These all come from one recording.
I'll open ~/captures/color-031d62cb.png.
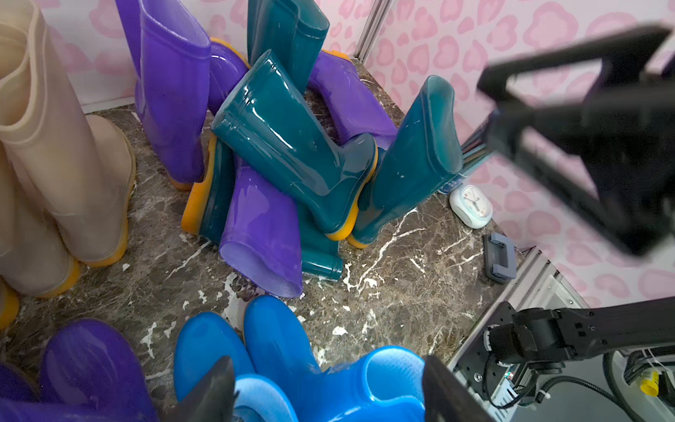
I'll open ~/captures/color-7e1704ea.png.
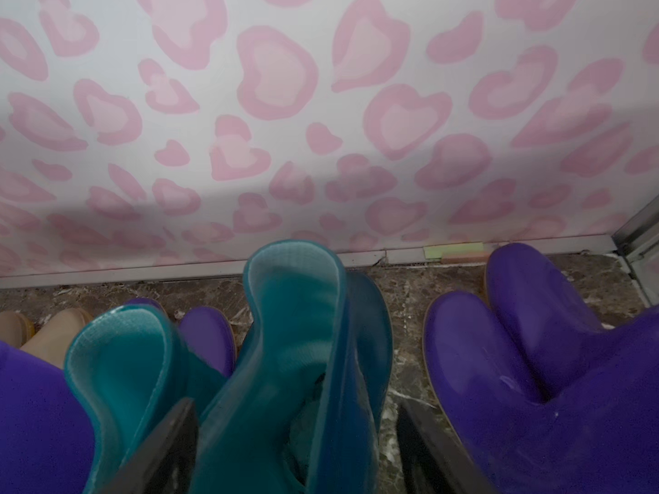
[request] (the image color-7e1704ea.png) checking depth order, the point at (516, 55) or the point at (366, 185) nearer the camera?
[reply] The point at (516, 55)
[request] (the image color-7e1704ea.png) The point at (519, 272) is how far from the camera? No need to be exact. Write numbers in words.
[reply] Thirty-six centimetres
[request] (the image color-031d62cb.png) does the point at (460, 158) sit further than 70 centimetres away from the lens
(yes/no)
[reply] No
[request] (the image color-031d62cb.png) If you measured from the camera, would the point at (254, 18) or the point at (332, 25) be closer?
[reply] The point at (254, 18)
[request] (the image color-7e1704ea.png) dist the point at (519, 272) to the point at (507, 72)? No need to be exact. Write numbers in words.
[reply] Nineteen centimetres
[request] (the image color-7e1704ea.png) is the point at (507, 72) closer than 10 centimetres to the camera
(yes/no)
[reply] No
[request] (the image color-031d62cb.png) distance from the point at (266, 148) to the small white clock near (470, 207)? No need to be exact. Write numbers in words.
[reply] Fifty-two centimetres
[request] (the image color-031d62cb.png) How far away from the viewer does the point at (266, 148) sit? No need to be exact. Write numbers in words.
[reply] Thirty-seven centimetres
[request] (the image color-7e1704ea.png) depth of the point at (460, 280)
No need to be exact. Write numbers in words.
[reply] Forty-one centimetres
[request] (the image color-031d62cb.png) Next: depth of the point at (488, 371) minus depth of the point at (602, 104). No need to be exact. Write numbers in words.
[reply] Forty-one centimetres
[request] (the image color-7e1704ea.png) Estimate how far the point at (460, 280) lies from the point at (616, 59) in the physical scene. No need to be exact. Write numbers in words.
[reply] Twenty-three centimetres
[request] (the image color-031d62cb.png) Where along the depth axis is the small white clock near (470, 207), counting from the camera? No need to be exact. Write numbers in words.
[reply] Sixty-eight centimetres
